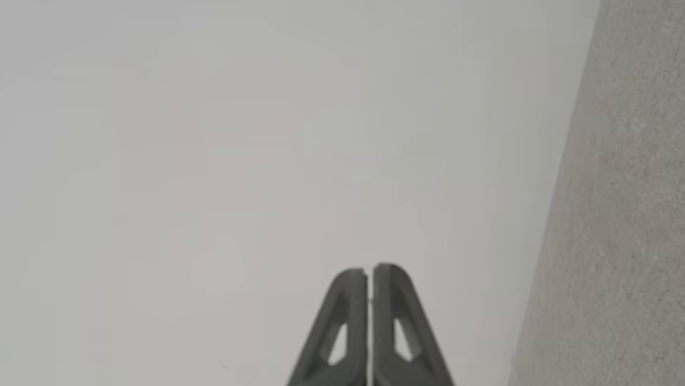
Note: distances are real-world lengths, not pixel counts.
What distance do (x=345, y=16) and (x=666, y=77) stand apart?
0.31 metres

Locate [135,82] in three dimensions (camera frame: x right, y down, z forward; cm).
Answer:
(-18.3, -9.7, 53.1)

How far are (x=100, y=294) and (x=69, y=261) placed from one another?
0.05 m

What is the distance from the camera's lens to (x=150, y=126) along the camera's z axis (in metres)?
0.55

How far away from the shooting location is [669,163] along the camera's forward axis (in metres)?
0.26

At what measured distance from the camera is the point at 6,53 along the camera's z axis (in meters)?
0.52

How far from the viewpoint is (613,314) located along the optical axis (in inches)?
12.21

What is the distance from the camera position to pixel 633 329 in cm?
28.4

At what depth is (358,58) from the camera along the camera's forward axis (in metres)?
0.53

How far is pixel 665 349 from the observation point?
256 millimetres

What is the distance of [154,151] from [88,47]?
10.6 cm

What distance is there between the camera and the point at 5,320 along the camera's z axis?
63.1 cm

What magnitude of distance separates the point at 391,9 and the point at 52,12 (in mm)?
288

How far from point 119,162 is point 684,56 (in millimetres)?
473

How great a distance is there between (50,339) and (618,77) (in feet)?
1.97

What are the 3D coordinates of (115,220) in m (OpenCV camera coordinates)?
(-0.221, 0.027, 0.588)

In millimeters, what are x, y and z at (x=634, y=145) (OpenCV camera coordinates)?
(146, -24, 295)

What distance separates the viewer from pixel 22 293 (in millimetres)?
619
